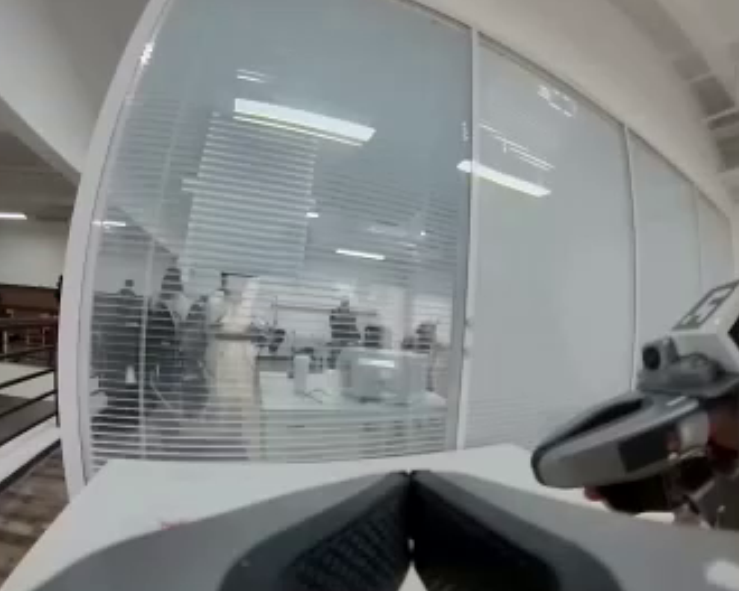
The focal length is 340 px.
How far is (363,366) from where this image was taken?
929 millimetres

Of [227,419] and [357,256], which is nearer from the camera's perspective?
[227,419]

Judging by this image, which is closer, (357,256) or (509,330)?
(357,256)

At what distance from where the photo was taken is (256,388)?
0.840m

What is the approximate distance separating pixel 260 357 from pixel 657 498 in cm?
83.7

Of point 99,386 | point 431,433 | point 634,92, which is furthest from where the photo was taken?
point 634,92

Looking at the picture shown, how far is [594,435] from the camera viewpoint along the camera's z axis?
0.163 m

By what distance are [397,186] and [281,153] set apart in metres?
0.347

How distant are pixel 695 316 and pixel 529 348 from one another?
99.4 cm

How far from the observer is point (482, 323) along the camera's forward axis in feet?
3.427

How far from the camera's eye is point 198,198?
0.817 meters

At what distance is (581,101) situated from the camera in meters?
1.322

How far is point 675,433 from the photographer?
13.4cm

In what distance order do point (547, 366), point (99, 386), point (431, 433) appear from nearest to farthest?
point (99, 386)
point (431, 433)
point (547, 366)

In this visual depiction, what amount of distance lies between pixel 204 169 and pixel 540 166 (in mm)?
1166

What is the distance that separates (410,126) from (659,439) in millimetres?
1070

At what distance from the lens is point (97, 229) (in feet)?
2.378

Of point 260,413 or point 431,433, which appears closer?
point 260,413

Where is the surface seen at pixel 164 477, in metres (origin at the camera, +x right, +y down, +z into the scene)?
(-0.466, 0.401, 0.641)

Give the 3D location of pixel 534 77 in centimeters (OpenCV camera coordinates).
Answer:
(68.7, -95.2, 121.7)

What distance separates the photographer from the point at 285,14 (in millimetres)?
900

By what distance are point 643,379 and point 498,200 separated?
3.303 feet

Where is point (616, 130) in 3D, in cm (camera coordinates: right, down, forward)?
(127.3, -88.5, 141.4)
